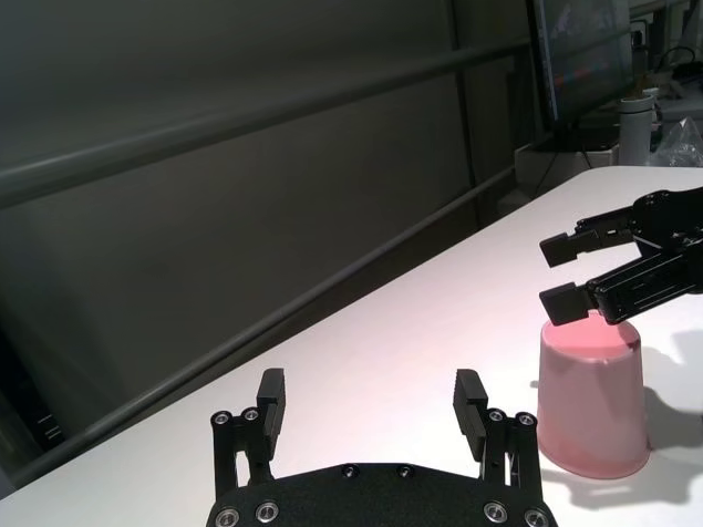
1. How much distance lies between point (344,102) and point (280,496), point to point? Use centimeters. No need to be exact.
I'd say 81 cm.
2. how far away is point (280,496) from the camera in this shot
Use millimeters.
About 99 mm from the camera.
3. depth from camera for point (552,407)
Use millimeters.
It's about 265 mm away.
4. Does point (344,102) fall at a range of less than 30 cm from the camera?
Nope
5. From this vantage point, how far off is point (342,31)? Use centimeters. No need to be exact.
Around 106 cm.
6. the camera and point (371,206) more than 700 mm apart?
Yep
